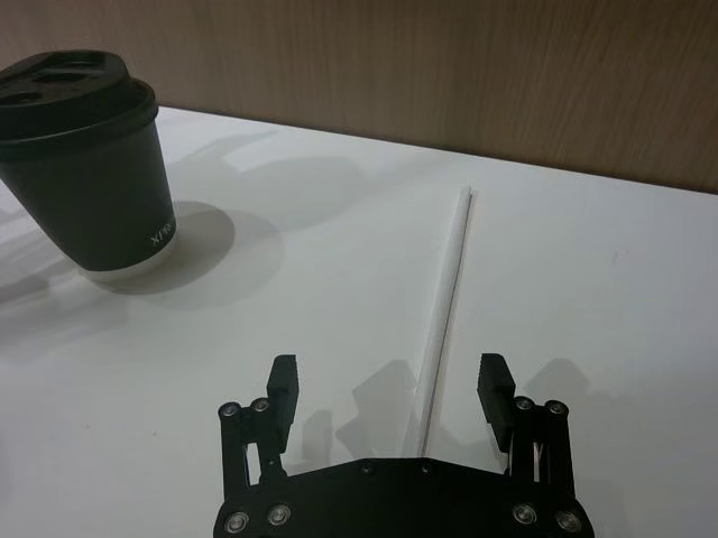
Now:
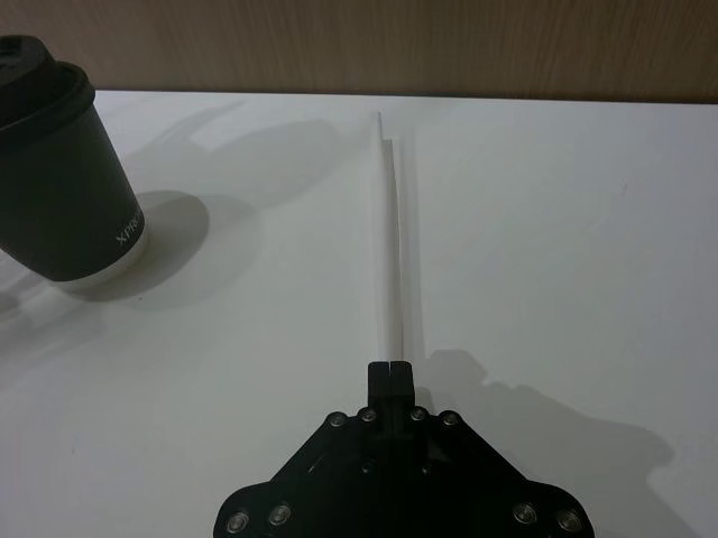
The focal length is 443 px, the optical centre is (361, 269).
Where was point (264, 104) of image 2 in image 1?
[295, 137]
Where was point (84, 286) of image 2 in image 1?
[114, 278]
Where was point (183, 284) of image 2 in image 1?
[204, 288]
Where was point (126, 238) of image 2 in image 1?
[159, 239]
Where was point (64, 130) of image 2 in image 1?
[130, 137]
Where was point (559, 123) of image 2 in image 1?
[563, 190]
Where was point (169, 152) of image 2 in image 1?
[203, 169]
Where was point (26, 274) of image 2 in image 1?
[59, 260]
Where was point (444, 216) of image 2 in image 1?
[451, 259]
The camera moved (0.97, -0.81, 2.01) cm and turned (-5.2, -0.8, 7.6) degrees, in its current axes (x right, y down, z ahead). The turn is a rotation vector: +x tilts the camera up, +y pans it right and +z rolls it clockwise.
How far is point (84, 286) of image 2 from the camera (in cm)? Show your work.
Same point in image 1: (114, 278)
Lens distortion: small
Without the rotation = (114, 278) rotated by (5.2, 0.8, -7.6) degrees = (123, 270)
Disparity in x = 123 - 84 = 39 px
Pixels from centre = 123 - 361 = -238 px
Depth = (focal length · move right - pixels from centre · move ahead) / disparity = (443 · 0.97 - (-238) · 2.01) / 39 = (429.71 - (-478.38)) / 39 = 908.09 / 39 = 23.3 cm
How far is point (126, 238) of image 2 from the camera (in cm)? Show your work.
Same point in image 1: (159, 239)
Lens distortion: small
Without the rotation = (159, 239) rotated by (5.2, 0.8, -7.6) degrees = (160, 225)
Disparity in x = 160 - 126 = 34 px
Pixels from centre = 160 - 361 = -201 px
Depth = (focal length · move right - pixels from centre · move ahead) / disparity = (443 · 0.97 - (-201) · 2.01) / 34 = (429.71 - (-404.01)) / 34 = 833.72 / 34 = 24.5 cm
